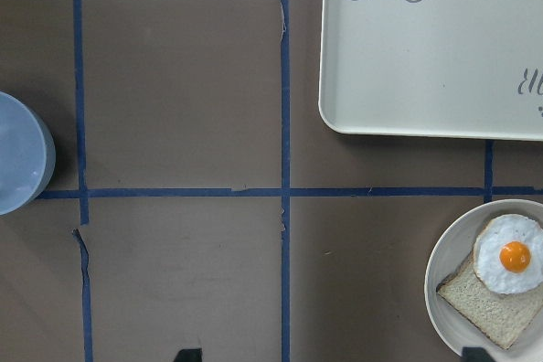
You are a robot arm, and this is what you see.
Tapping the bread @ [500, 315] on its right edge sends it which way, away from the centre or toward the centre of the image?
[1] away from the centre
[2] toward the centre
2
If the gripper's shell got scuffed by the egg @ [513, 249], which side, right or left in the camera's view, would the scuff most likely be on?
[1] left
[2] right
2
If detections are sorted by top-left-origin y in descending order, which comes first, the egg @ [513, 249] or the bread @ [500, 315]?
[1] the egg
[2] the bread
2
